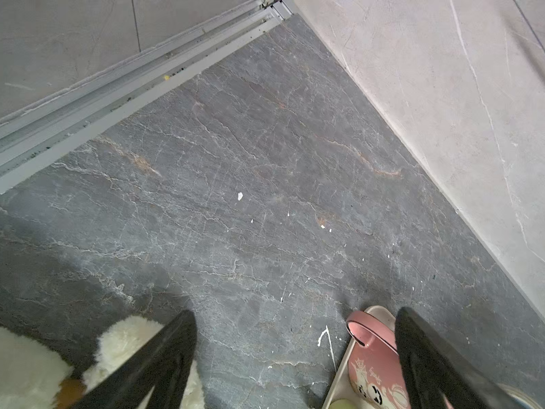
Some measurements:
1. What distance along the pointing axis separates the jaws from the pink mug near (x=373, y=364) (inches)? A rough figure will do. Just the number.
4
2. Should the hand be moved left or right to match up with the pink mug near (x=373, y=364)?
right
